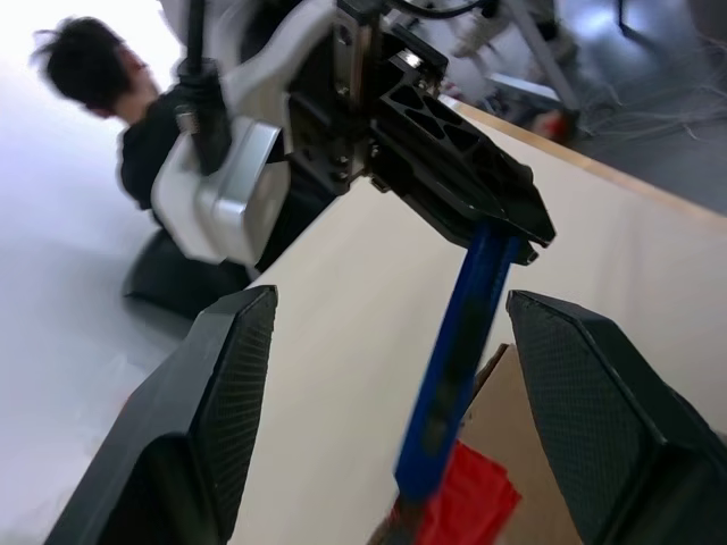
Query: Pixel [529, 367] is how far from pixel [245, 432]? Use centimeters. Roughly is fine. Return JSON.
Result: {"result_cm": 6}
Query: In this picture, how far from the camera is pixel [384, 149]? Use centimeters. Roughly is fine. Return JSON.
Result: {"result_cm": 15}
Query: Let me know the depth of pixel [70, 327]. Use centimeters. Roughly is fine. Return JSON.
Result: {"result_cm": 81}
